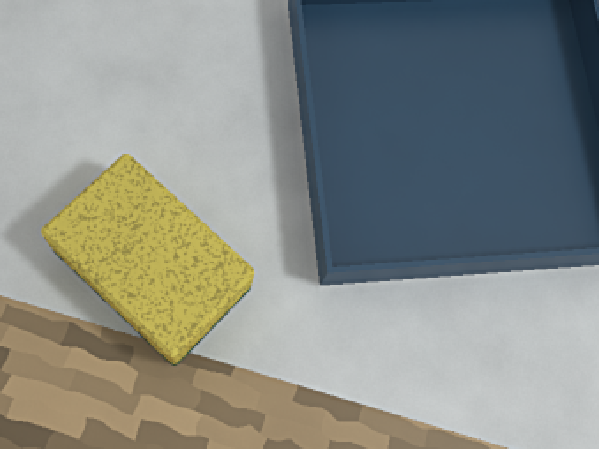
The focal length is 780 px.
Q: distance between the spot at (x=156, y=237) and the tray at (x=463, y=124)? Reply in plain English.
Answer: Straight-line distance, the spot at (x=156, y=237) to the tray at (x=463, y=124): 18.1 cm.
The spot at (x=582, y=159) and the sponge at (x=149, y=258): which of them is farther from the lens? Answer in a sentence.
Answer: Between the spot at (x=582, y=159) and the sponge at (x=149, y=258), the one lying at greater depth is the spot at (x=582, y=159).
Which is closer to the camera if you compare the tray at (x=463, y=124) and the spot at (x=103, y=280)? Answer in a sentence.
Answer: Of the spot at (x=103, y=280) and the tray at (x=463, y=124), the one nearer the lens is the spot at (x=103, y=280).
What's the camera's distance to the spot at (x=34, y=91)? Answer in a sentence.
Answer: Relative to the camera, the spot at (x=34, y=91) sits at a depth of 41.2 cm.
How far is the spot at (x=582, y=159) away from the sponge at (x=149, y=258)? Answer in a sentence.
Answer: A string stretched from the spot at (x=582, y=159) to the sponge at (x=149, y=258) would measure 24.1 cm.
Quick one: depth of the spot at (x=172, y=209)? Answer in a sentence.
Answer: The z-distance from the camera to the spot at (x=172, y=209) is 36.7 cm.
does the spot at (x=39, y=395) sit further than 90 cm away from the lens
Answer: no
Check whether the distance from the camera to the spot at (x=156, y=237) is below 20 cm.
Answer: no
